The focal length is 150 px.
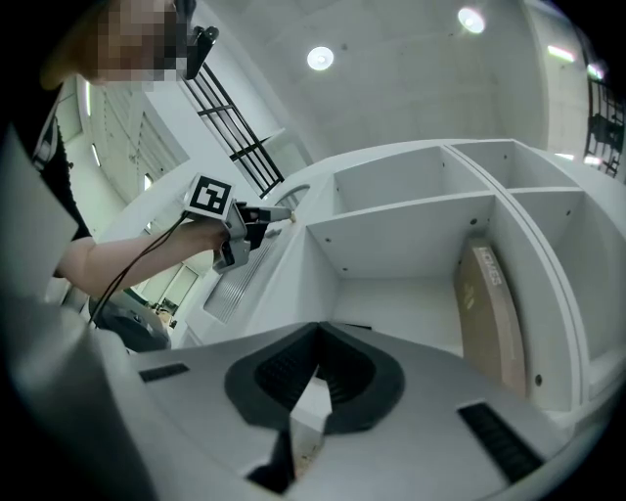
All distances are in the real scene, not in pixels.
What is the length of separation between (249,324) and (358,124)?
4.976 metres

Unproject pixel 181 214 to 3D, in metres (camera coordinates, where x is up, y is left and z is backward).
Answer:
(0.053, 0.206, -0.174)

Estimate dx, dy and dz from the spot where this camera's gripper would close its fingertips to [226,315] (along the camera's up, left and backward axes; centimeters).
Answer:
(-7.7, 17.3, -14.3)

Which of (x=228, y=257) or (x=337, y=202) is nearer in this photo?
(x=228, y=257)

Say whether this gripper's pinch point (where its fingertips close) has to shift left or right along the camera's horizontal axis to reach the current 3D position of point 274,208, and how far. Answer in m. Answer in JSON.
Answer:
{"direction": "left", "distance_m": 0.078}

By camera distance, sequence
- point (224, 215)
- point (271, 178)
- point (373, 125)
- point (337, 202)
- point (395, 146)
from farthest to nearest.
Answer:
point (373, 125) > point (271, 178) > point (395, 146) > point (337, 202) > point (224, 215)

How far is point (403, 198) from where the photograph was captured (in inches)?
20.41

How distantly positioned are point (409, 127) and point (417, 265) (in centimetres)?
486.0

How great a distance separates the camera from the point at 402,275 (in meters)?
0.377

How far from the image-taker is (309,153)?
3295mm

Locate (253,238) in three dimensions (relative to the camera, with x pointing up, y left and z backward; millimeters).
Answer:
(23, 130, -287)

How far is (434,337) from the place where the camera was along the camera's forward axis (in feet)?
0.827

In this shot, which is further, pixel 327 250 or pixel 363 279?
pixel 363 279

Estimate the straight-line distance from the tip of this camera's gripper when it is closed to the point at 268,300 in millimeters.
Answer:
153

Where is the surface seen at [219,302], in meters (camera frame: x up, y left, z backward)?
(-0.123, 0.227, -0.295)

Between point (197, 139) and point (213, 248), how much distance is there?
1965mm

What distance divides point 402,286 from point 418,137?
4.969 metres

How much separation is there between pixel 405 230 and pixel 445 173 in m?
0.327

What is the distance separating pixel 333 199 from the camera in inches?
19.80

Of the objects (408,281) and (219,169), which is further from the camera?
(219,169)

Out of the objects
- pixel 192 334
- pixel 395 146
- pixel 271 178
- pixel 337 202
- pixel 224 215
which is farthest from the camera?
pixel 271 178

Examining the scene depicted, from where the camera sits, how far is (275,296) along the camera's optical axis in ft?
0.817

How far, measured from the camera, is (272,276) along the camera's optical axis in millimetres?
258

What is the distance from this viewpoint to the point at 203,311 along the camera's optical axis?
0.292 meters

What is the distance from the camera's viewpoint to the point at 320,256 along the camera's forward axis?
389 millimetres

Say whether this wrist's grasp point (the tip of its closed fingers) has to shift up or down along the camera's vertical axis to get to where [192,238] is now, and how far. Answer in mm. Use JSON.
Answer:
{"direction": "up", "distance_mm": 72}

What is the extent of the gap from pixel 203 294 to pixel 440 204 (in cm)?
59.9
